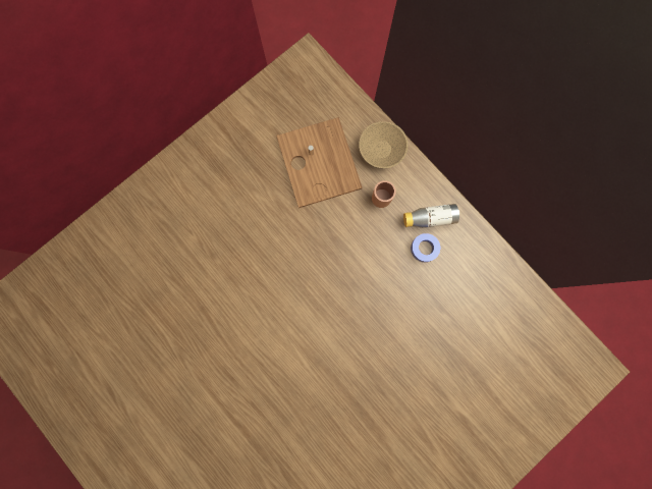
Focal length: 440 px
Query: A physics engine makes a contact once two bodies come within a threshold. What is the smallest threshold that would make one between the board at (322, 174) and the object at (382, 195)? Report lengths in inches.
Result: 1 inch.
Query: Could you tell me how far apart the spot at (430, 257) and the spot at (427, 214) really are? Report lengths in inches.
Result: 4 inches.
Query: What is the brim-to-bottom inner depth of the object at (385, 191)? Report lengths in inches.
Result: 2 inches.
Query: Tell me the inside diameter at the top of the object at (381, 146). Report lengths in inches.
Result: 4 inches.
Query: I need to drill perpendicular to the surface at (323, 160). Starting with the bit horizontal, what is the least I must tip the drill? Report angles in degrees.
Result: 90°.
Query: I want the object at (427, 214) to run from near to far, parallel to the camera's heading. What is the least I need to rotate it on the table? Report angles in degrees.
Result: 84°.
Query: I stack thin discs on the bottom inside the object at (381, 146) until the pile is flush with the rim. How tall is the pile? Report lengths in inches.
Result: 1 inch.
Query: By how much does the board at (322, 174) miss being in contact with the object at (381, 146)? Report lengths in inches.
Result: 1 inch.
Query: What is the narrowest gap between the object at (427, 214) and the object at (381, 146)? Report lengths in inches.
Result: 4 inches.
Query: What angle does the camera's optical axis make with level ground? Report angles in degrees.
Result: 82°.
